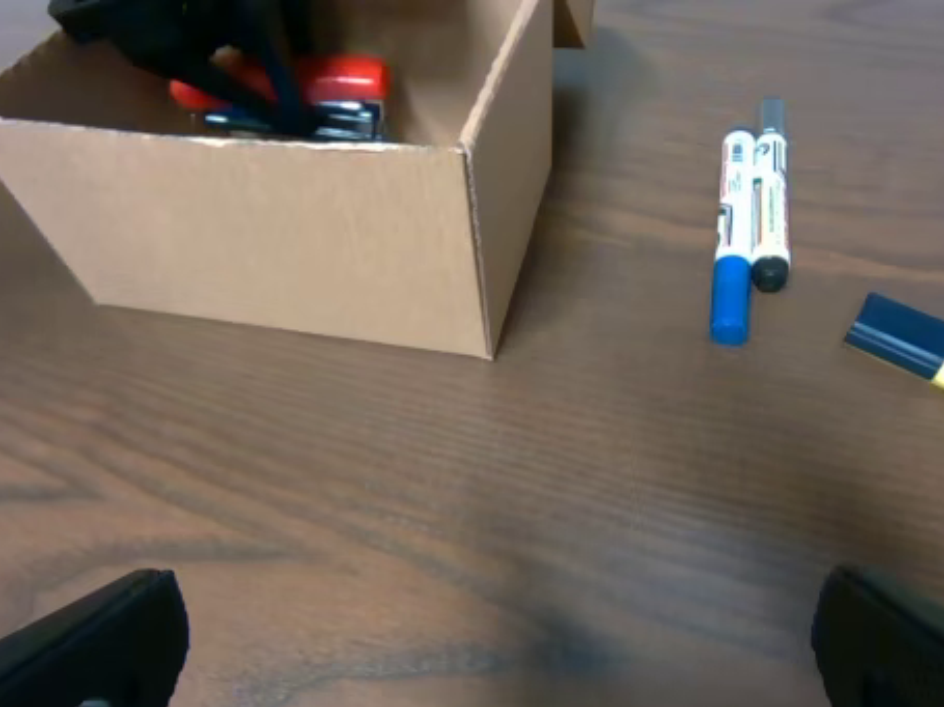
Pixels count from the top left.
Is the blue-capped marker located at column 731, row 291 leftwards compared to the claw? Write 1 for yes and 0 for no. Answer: 0
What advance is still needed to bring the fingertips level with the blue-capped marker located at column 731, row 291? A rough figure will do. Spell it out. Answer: One hundred eighty-eight millimetres.
